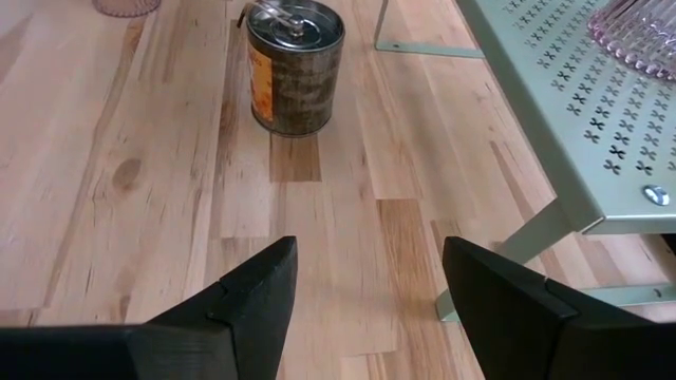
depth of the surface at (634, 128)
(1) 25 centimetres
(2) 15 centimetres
2
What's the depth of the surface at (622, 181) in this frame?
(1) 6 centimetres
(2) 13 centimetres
2
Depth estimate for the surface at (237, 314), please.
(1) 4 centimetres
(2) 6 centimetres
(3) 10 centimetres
2
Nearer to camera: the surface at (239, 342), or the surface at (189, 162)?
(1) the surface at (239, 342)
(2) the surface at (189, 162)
1
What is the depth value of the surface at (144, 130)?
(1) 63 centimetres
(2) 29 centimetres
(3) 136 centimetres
2
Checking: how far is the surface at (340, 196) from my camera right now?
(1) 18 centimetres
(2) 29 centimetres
2
